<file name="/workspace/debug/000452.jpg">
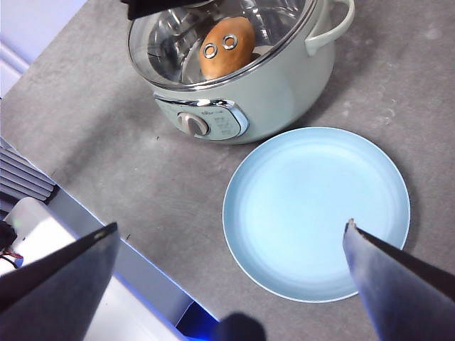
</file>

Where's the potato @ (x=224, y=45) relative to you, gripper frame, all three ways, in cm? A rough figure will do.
Left by 1 cm; up by 7 cm; forward by 30 cm.
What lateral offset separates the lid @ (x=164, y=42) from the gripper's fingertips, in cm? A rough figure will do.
Left by 9 cm.
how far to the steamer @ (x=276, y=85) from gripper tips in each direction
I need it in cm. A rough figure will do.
Right by 5 cm; up by 3 cm; forward by 24 cm.
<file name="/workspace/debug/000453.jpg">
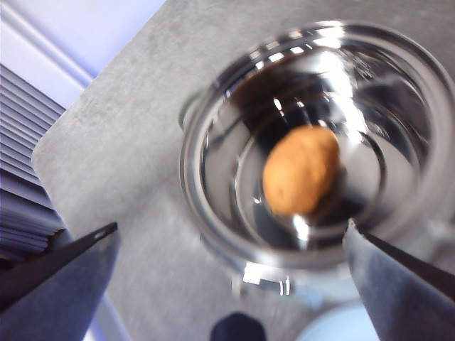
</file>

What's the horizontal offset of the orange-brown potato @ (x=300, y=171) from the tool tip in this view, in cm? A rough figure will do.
Right by 6 cm.
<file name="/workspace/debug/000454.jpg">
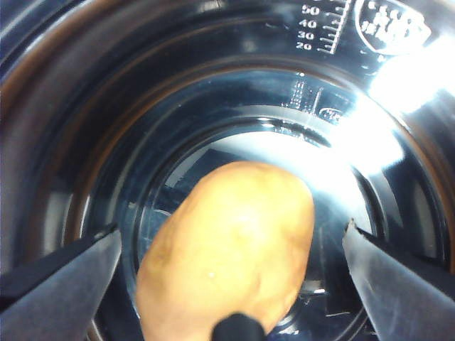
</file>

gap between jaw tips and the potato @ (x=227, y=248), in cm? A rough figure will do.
~3 cm.
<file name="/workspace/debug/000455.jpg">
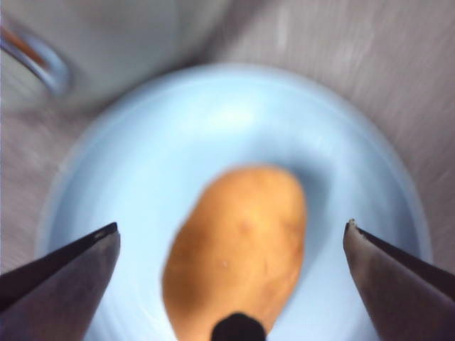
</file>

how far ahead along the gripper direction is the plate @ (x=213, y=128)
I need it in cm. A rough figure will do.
~8 cm.
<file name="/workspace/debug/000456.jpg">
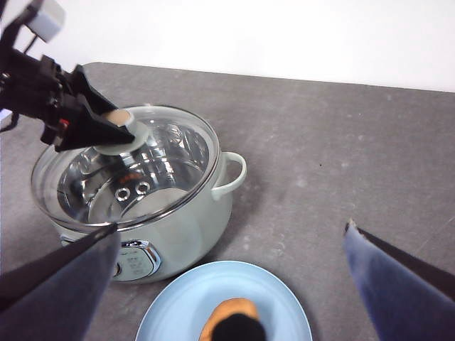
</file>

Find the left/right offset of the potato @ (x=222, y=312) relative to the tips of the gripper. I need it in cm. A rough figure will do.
Left by 1 cm.
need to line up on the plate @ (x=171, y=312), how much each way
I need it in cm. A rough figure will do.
Left by 8 cm; down by 24 cm.
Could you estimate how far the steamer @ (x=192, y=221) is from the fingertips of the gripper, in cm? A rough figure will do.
~26 cm.
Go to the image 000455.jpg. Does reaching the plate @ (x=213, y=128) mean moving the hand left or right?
Left.
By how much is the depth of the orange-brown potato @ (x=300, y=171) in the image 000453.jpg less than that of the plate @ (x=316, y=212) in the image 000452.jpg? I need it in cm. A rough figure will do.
8 cm.
